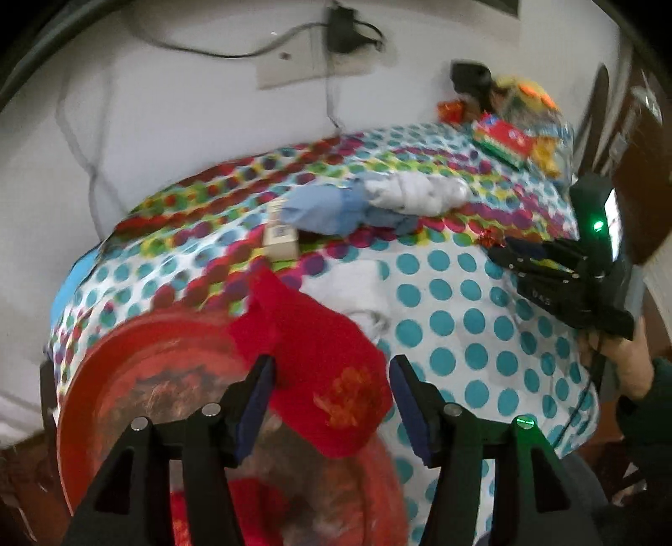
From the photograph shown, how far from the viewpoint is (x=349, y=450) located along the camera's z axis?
0.106 m

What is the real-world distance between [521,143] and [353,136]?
0.307m

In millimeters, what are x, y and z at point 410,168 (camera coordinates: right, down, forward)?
(112, -173, 328)

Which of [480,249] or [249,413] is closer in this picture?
[249,413]

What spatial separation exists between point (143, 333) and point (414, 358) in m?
0.237

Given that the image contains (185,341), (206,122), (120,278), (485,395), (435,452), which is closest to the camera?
(435,452)

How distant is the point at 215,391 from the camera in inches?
7.22

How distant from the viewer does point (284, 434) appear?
0.168m

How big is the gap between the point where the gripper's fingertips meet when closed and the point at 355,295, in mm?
59

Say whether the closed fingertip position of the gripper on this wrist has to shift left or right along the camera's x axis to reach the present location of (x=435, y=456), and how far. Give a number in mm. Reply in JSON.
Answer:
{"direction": "right", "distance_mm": 31}

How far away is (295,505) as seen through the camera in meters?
0.138

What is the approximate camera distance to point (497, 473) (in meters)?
0.053

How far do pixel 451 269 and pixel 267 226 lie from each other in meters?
0.185

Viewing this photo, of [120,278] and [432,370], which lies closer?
[432,370]

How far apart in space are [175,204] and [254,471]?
12.68 inches

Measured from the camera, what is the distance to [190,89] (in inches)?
8.14

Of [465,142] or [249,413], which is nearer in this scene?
[249,413]

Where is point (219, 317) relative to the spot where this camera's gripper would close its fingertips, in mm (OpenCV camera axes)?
(-84, -14, 48)

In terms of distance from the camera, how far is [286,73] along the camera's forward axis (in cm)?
24.7

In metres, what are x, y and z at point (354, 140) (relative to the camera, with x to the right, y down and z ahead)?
(0.037, -0.241, 0.367)

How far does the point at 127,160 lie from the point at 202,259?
191mm

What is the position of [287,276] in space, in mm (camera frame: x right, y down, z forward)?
(-42, -13, 240)

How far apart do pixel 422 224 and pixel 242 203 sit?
0.715ft

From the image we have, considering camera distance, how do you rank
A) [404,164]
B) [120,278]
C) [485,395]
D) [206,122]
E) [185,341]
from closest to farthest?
[485,395] → [185,341] → [120,278] → [206,122] → [404,164]

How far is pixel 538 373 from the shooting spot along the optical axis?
0.176 m

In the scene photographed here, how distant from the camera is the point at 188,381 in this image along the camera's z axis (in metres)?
0.187

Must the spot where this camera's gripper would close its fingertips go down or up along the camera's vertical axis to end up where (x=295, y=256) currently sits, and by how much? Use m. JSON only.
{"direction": "up", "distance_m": 0.066}
